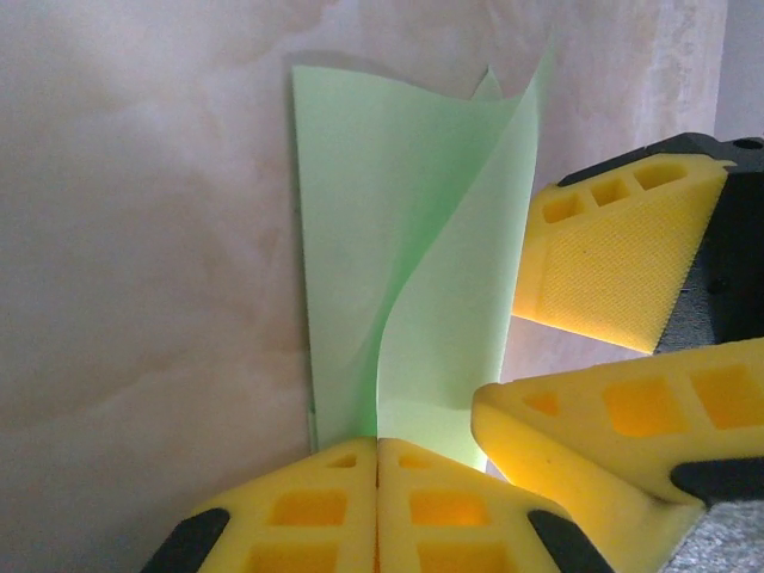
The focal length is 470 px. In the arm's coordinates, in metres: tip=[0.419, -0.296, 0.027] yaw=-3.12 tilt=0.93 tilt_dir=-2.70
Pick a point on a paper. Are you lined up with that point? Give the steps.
Paper: pixel (418, 176)
Going straight down, the gripper lands at: (378, 461)
Error right in the image ≈ 0.018 m
Error up in the image ≈ 0.058 m
Image right, in the arm's axes = (cos(yaw), sin(yaw)) = (cos(-3.12), sin(-3.12)) = (-1.000, -0.022)
Image up, in the arm's axes = (-sin(yaw), cos(yaw)) = (0.022, -1.000)
Move = error right · image right + error up · image up = 0.018 · (-1.000, -0.022) + 0.058 · (0.022, -1.000) = (-0.017, -0.058) m
Target = tip + move = (0.419, -0.296) + (-0.017, -0.058) = (0.402, -0.354) m
Distance to move = √((-0.017)² + (-0.058)²) = 0.060 m
Lined up (within 0.02 m)? 0.060 ≥ 0.02, so no
